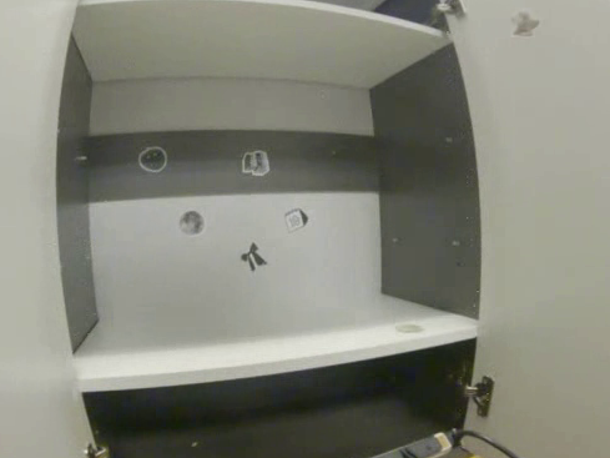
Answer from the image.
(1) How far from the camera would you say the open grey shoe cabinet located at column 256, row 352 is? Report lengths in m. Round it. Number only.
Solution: 0.43
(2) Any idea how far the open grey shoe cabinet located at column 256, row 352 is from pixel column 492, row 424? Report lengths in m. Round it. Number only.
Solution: 0.36
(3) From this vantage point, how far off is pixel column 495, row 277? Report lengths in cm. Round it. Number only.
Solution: 50
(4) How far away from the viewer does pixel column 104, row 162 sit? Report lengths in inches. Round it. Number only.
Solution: 23
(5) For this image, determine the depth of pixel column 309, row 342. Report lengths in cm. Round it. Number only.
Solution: 47
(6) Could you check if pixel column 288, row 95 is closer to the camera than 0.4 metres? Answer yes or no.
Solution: no
